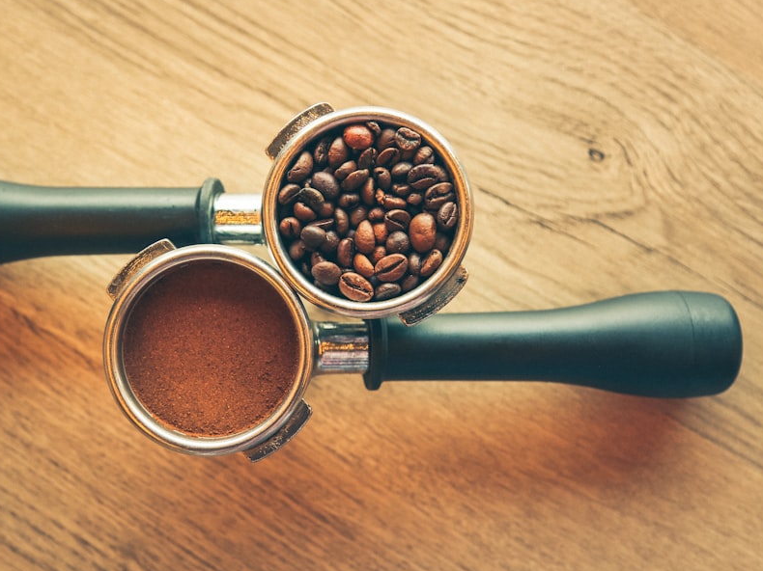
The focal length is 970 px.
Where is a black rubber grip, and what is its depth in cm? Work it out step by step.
Position in the image: (574, 346)
Endpoints: (371, 349), (742, 343)
Span in the image = sqrt((742 - 371)^2 + (349 - 343)^2) = 371 px
Real span ≈ 12.4 cm
Depth = focal length * real span / span in the image = 970 * 12.4 / 371 = 32.4 cm
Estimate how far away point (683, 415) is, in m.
0.363
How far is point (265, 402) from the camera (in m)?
0.305
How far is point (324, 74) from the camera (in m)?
0.365
